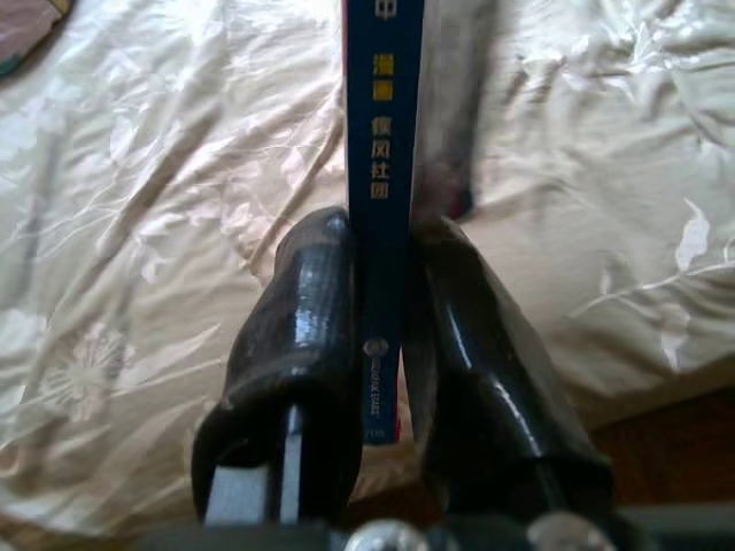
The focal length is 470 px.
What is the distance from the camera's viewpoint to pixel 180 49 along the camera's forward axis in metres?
0.440

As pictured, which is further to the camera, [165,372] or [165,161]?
[165,161]

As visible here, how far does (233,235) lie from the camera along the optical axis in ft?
1.166

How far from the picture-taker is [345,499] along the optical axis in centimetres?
8.5

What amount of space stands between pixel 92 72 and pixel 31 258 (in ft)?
0.632

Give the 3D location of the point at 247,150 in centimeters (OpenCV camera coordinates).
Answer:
(-9.7, -10.0, 39.0)

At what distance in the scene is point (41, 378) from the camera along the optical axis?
30.0 centimetres

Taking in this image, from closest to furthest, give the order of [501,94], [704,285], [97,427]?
[97,427] < [704,285] < [501,94]

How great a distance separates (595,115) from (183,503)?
45.6cm

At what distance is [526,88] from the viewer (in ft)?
1.394

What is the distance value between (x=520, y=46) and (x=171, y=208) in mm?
363

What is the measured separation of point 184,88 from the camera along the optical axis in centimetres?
41.7

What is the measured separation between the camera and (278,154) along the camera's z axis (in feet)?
1.277

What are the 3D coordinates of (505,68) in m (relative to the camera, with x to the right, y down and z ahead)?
(0.137, -0.192, 0.437)

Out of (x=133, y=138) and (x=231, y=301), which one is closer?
(x=231, y=301)

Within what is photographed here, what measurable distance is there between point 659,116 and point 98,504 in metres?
0.538

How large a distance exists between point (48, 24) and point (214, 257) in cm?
30.5

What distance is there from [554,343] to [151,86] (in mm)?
407

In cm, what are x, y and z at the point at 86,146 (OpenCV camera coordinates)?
(-23.1, -10.3, 38.5)

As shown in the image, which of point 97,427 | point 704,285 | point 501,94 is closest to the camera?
point 97,427

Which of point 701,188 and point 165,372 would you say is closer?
point 165,372

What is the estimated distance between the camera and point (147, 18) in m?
0.459

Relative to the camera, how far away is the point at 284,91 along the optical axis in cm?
42.0
